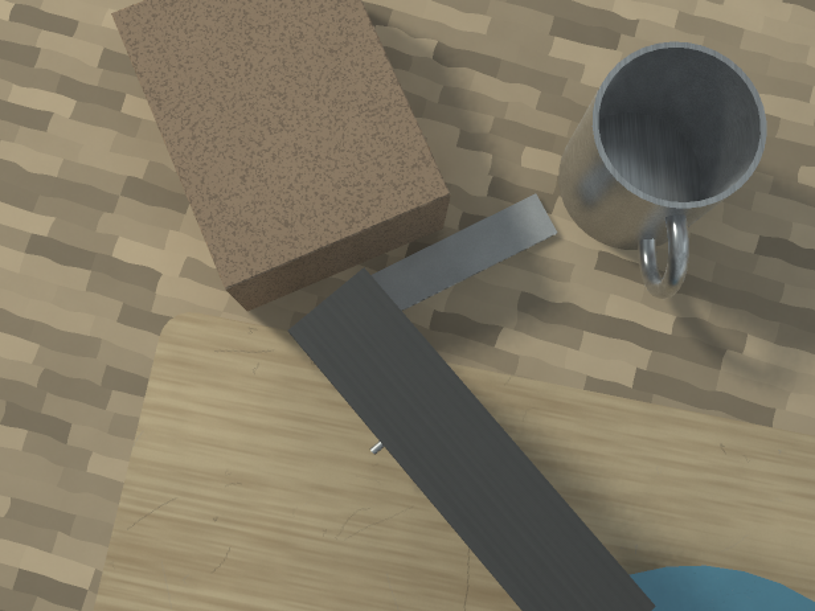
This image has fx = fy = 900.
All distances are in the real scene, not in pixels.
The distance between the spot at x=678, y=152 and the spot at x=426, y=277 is 165 mm.
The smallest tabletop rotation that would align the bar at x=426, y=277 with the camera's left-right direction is 27 deg.
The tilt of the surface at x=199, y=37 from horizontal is 0 deg.
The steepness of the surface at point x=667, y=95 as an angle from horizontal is 90 deg.
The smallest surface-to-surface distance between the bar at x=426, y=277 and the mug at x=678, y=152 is 12 mm.
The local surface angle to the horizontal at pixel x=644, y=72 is 90 deg.
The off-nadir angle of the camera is 9 deg.
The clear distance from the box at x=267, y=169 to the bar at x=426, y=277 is 6 mm.
